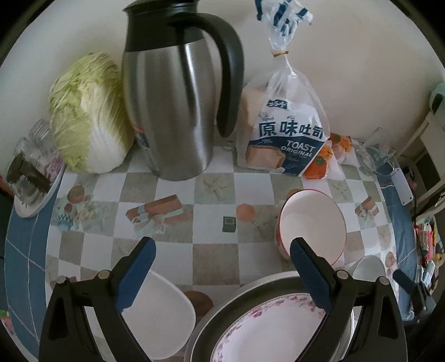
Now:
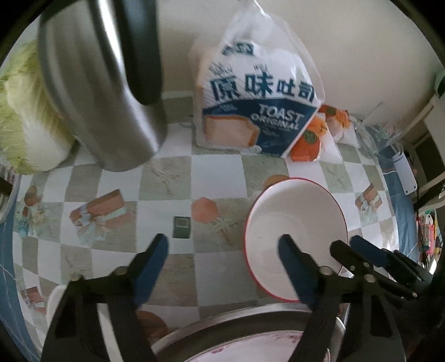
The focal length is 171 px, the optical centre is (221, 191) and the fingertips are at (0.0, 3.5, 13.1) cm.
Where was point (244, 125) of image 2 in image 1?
[275, 153]
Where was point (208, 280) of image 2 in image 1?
[247, 264]
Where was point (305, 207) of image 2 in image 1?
[316, 211]
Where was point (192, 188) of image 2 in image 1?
[236, 196]
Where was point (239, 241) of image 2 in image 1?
[269, 235]
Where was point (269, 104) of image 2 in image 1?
[293, 140]
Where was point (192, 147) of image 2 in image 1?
[234, 166]
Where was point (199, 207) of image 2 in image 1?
[242, 210]
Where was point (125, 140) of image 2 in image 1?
[185, 156]
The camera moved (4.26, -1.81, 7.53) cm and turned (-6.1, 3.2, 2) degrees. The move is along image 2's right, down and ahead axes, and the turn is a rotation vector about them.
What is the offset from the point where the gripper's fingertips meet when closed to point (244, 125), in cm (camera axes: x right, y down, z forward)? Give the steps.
In image 1: (275, 153)
Lens distortion: too large to triangulate
Depth by eye ≈ 17.0 cm
Right of the camera ≈ 2.4 cm
Down from the camera ≈ -7.0 cm
From the fingertips = (right, down, depth) - fingertips = (2.4, -7.0, 17.0) - (0.0, 3.5, 13.1) = (2.4, -10.5, 3.9) cm
Between the fingers? no
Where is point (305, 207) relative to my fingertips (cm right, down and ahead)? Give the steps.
In image 1: (316, 211)
Lens distortion: large, but it mostly cancels out here
With the camera's turn undone = (316, 211) rotated by (6.1, -3.2, -2) degrees = (304, 189)
Disparity in y = 189 - 207 = -18 px
Pixels from centre = 189 - 191 = -2 px
Depth = (focal length * move down - pixels from centre * move ahead) / disparity = (171 * (-1.81) - (-2) * 7.53) / (-18) = (-309.51 - (-15.06)) / (-18) = -294.45 / (-18) = 16.4 cm
Right of the camera ≈ 8.8 cm
Down from the camera ≈ 1.7 cm
From the fingertips = (right, down, depth) - fingertips = (8.8, 1.7, 16.4) - (0.0, 3.5, 13.1) = (8.8, -1.8, 3.3) cm
Between the fingers? no
